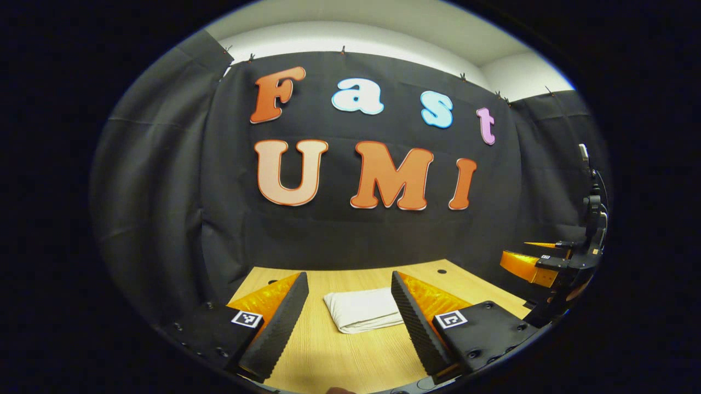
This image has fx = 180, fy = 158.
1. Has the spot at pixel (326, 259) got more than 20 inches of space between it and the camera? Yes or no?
Yes.
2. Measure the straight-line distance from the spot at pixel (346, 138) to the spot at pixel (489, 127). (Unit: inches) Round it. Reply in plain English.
As the crow flies, the spot at pixel (346, 138) to the spot at pixel (489, 127) is 36 inches.
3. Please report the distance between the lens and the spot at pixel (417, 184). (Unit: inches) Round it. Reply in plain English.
From where the picture was taken, the spot at pixel (417, 184) is about 30 inches away.
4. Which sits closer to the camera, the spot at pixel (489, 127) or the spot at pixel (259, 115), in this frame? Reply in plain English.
Between the spot at pixel (489, 127) and the spot at pixel (259, 115), the one that comes first in depth is the spot at pixel (259, 115).
